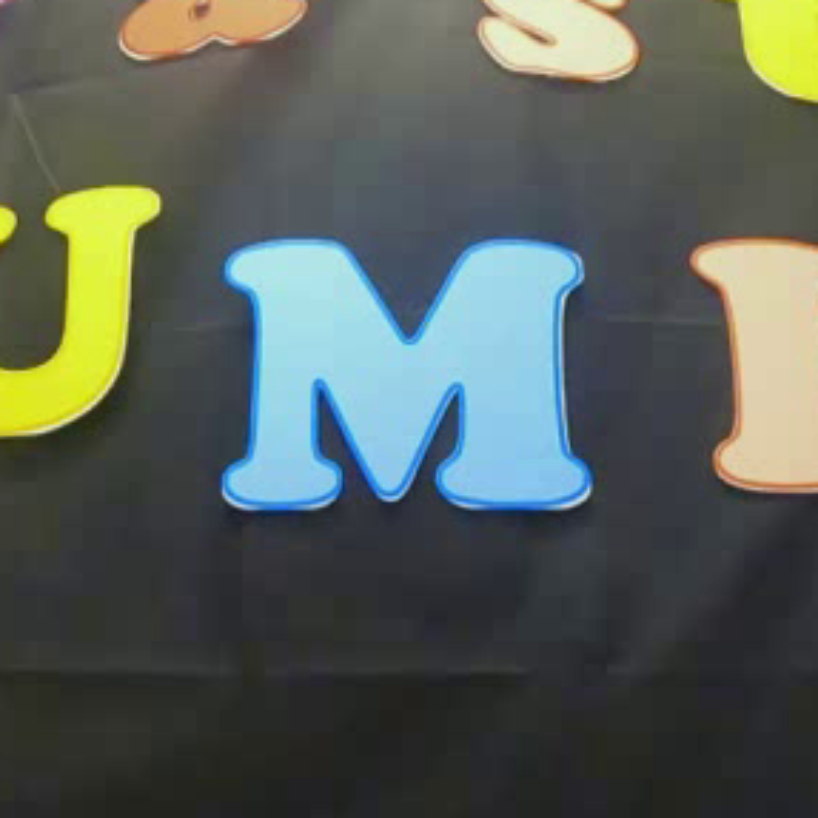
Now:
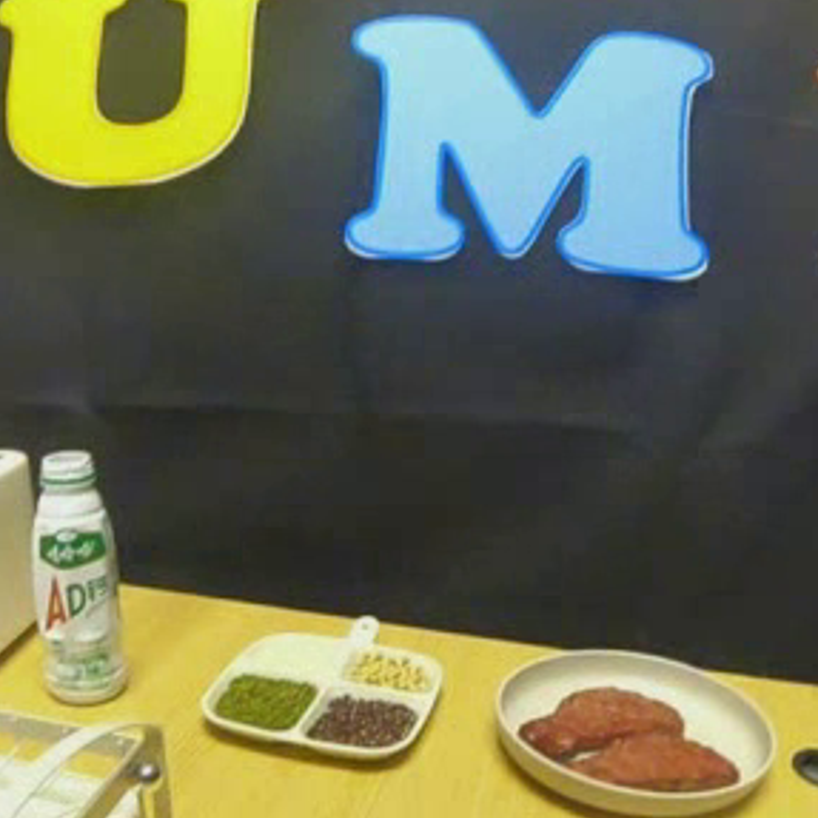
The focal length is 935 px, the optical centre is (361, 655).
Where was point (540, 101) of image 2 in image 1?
[411, 325]
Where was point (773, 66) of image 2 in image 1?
[645, 258]
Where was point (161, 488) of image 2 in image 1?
[48, 757]
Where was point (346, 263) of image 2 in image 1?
[226, 516]
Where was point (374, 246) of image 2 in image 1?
[252, 497]
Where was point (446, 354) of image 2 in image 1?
[329, 607]
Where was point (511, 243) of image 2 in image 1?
[389, 485]
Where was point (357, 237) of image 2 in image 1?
[235, 489]
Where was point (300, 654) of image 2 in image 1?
out of view
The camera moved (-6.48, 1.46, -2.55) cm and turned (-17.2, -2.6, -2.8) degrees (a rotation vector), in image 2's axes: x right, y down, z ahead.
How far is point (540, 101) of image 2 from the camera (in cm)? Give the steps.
Same point in image 1: (411, 325)
Lens distortion: too large to triangulate
Depth ≈ 72.1 cm
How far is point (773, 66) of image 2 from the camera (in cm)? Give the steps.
Same point in image 1: (645, 258)
Lens distortion: too large to triangulate
Depth ≈ 66.7 cm
